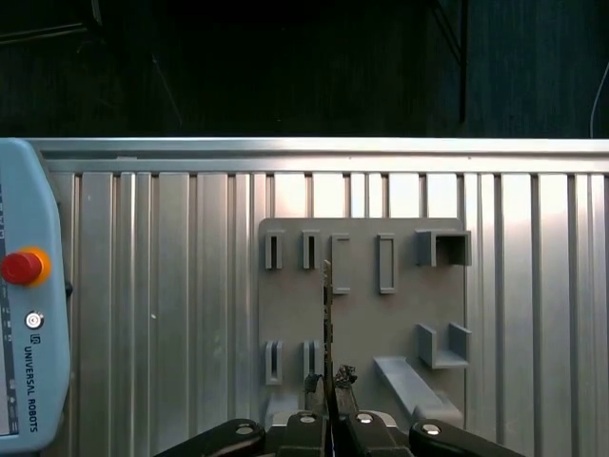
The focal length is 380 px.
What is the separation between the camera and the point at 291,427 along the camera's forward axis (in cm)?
10.8

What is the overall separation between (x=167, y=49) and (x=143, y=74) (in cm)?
11.3

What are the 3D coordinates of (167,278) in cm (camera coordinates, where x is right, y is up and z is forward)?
(-13.8, -4.6, 38.4)

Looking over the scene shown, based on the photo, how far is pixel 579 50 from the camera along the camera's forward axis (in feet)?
4.040

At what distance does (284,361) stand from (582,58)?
145.2 centimetres

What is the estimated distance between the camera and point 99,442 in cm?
38.1

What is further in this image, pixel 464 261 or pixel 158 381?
pixel 158 381

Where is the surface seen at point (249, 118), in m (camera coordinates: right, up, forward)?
(-0.168, 0.361, 1.183)

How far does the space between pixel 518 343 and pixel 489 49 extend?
45.70 inches

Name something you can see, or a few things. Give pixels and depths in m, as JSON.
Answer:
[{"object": "grey holder plate", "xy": [400, 315], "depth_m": 0.380}]

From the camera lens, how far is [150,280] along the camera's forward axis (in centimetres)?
38.3

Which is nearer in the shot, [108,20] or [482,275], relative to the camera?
[482,275]

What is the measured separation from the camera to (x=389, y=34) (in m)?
1.202

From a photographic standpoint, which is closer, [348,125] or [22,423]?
[22,423]

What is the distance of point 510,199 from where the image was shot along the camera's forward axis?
392mm

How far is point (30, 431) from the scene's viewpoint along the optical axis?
34.5 centimetres

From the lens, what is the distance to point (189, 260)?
38.5 cm

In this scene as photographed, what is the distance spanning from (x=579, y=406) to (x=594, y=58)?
1318mm
